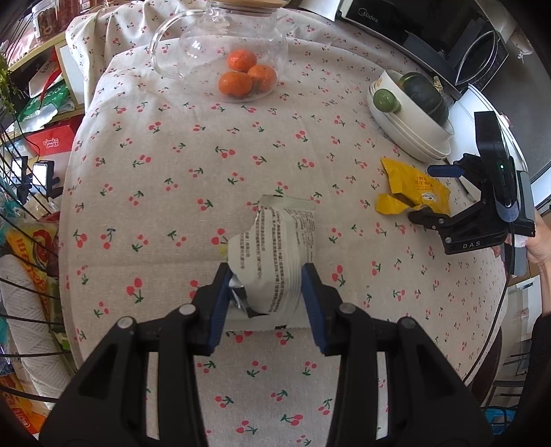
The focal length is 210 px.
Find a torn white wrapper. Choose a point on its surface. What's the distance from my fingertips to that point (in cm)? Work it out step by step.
Where the fingertips would meet: pixel (265, 271), depth ≈ 13.1 cm
Torn white wrapper: pixel (267, 257), depth ≈ 11.8 cm
Ahead = object depth − fingertip depth = 11.8 − 13.1 = -1.3 cm
Right of the fingertips ≈ 0.1 cm
Down from the fingertips ≈ -1.2 cm
Straight-line distance = √(ahead² + right² + down²) = √((-1.3)² + 0.1² + (-1.2)²) = 1.8 cm
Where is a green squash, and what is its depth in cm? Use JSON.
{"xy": [416, 86], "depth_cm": 20.8}
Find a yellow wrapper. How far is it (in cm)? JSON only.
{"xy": [414, 189], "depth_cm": 21.0}
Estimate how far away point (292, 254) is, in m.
0.12
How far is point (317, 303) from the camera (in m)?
0.08
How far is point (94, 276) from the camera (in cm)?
11.3
